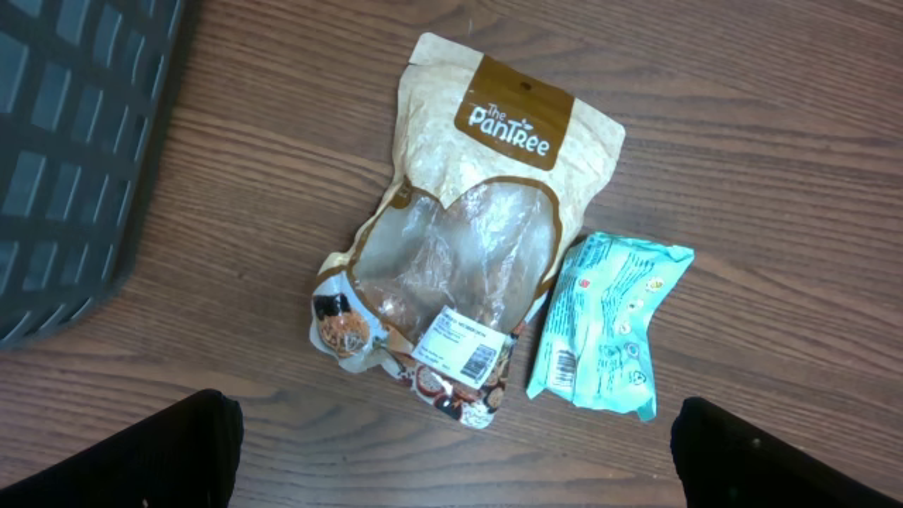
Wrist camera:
**Question:** Is the teal packet within reach for the gripper fingertips if they can only go 16 cm in a straight line?
**Answer:** No

**Question:** Holding the gripper in place, does the beige snack pouch have to shift left to align with it horizontally?
**Answer:** Yes

**Question:** Say the robot moves its gripper 49 cm forward in the direction it's pointing. Would the fingertips end up past where they'd be level with the beige snack pouch?
**Answer:** Yes

**Question:** Down or up: in the picture, where is the beige snack pouch compared with the teal packet?
**Answer:** Up

